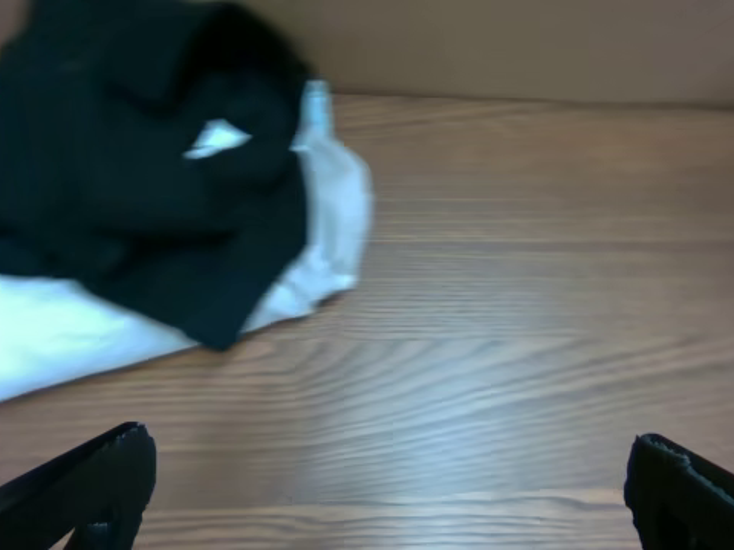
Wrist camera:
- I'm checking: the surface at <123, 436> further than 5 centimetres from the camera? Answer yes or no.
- Yes
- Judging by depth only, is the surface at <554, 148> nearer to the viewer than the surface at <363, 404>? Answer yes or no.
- No
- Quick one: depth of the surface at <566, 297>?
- Around 43.4 centimetres
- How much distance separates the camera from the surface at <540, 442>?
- Around 38.8 centimetres
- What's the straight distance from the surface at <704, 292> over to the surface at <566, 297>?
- Around 13.5 centimetres
